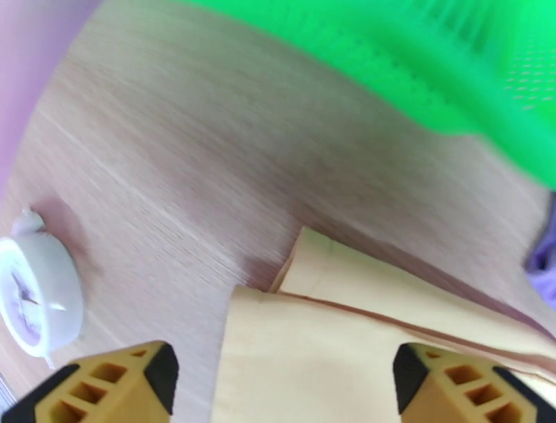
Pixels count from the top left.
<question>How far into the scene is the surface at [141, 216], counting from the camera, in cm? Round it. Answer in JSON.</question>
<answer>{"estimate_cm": 15}</answer>
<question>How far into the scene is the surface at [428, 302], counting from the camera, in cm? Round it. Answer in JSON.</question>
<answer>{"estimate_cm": 14}</answer>
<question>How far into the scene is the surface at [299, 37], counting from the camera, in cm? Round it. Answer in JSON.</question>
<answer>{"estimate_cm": 12}</answer>
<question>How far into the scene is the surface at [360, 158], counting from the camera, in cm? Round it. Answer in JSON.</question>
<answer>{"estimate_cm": 14}</answer>
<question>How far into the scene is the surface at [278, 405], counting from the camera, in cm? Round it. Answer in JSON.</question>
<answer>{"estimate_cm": 15}</answer>
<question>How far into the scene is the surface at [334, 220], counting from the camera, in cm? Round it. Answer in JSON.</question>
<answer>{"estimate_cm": 14}</answer>
